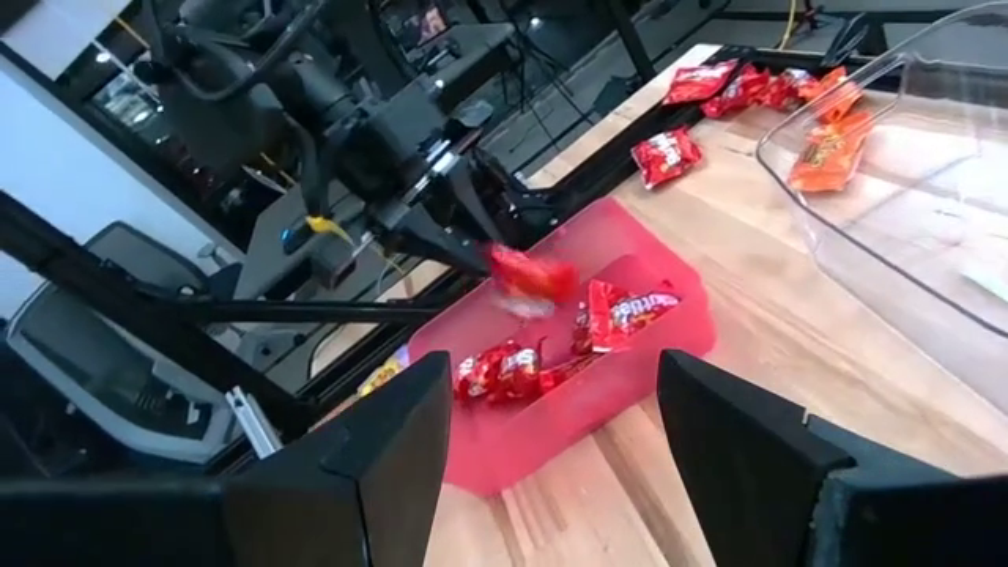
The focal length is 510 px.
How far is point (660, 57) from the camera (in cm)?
297.1
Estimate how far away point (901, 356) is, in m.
0.313
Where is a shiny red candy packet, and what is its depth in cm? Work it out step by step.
Pixel: (667, 155)
Endpoints: (640, 168), (695, 144)
Span in pixels = √((695 − 640)² + (168 − 144)²) = 60 px
True span ≈ 6.5 cm
Distance = focal length × true span ÷ span in pixels = 510 × 6.5 ÷ 60 = 55.2 cm
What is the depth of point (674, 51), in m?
2.923
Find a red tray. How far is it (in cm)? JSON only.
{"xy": [509, 438], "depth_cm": 38.2}
